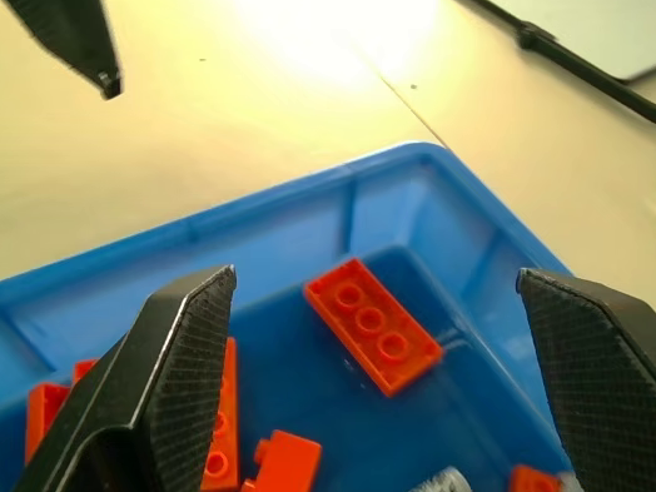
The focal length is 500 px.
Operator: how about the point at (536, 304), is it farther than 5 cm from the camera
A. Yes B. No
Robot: A
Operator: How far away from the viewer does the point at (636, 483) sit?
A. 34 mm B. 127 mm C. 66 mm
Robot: C
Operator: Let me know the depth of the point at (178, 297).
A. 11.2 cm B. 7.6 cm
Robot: B
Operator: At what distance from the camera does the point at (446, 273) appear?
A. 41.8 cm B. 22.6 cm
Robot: B
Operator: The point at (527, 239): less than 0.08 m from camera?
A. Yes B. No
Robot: B
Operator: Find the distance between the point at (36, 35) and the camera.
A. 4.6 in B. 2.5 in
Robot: A
